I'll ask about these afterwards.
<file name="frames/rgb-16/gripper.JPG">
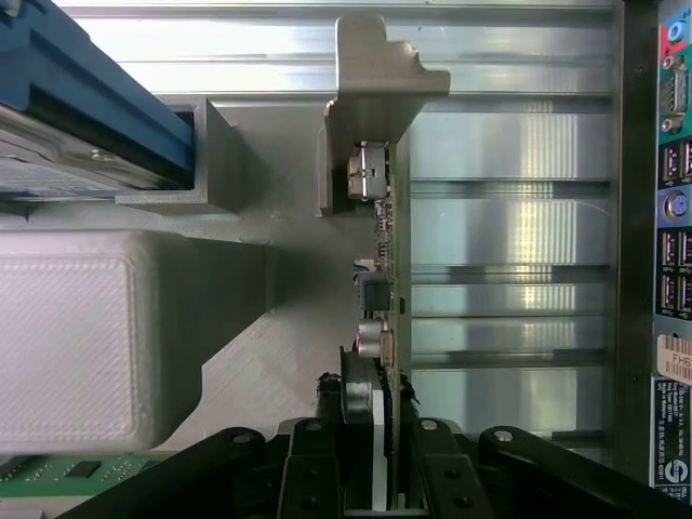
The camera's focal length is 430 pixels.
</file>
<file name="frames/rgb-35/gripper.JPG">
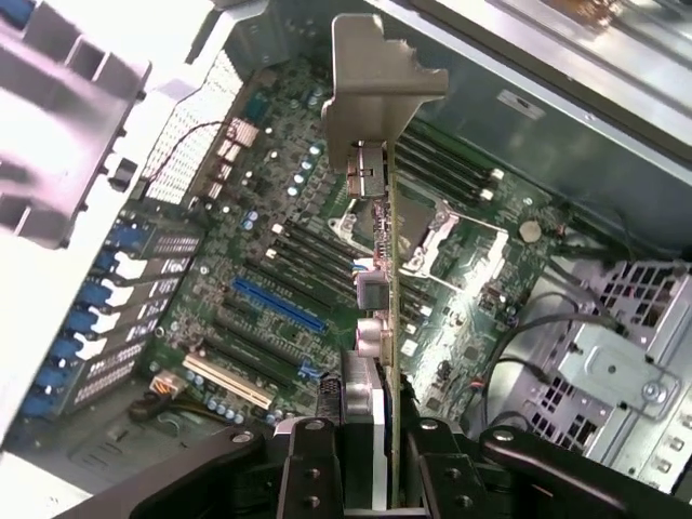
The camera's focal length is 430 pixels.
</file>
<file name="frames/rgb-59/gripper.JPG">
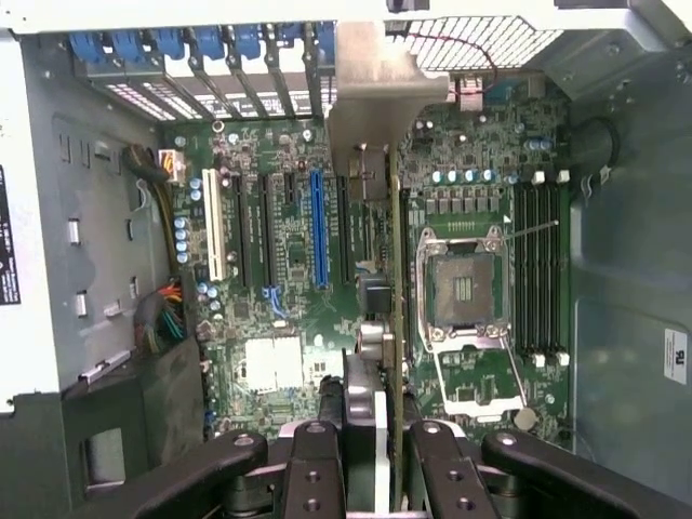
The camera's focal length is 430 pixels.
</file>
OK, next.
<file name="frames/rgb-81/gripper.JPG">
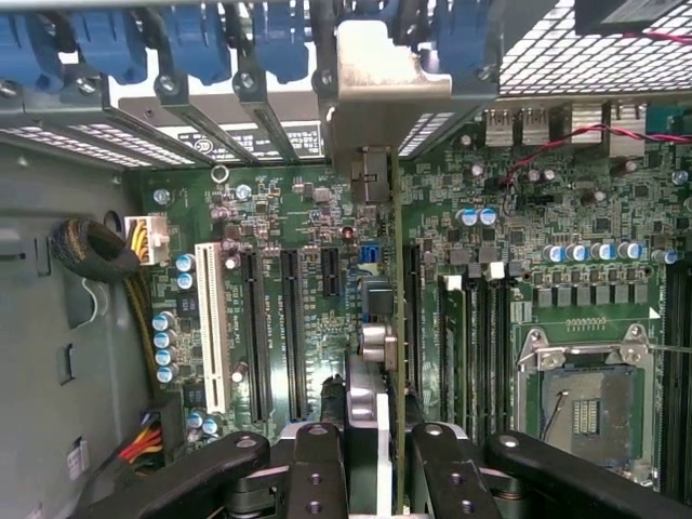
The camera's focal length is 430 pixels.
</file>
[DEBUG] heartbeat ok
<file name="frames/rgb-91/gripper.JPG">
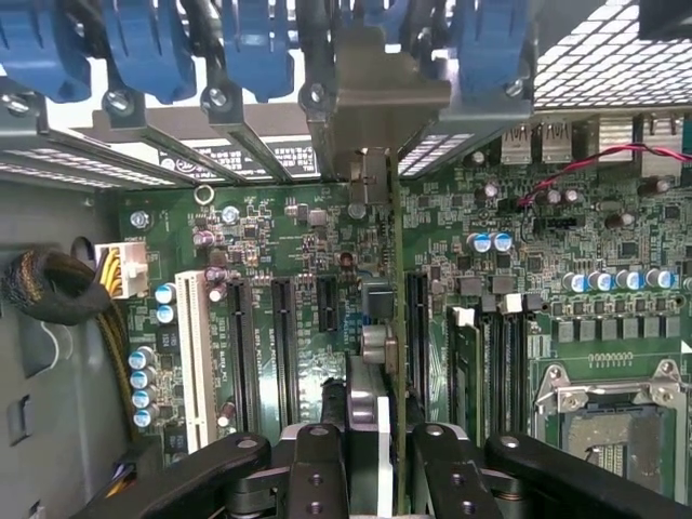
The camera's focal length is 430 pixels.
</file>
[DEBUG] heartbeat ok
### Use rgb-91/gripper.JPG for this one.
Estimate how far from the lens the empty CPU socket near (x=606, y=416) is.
0.205 meters

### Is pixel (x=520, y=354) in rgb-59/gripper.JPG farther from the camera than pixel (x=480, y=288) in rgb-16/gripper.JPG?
yes

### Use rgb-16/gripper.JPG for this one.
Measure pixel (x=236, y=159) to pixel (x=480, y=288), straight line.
0.124 meters

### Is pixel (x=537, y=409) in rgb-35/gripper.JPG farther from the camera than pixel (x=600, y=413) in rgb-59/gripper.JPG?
yes

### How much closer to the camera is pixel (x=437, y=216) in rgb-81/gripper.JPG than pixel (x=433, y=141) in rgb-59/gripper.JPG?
0.111 meters

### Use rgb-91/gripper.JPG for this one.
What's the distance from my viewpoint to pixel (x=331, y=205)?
0.197 meters

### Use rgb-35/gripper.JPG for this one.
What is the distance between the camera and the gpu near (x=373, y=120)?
0.112 meters

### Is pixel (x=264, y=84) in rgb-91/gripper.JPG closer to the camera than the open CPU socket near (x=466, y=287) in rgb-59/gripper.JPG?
yes

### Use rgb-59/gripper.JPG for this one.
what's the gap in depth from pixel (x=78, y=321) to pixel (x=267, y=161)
0.117 meters

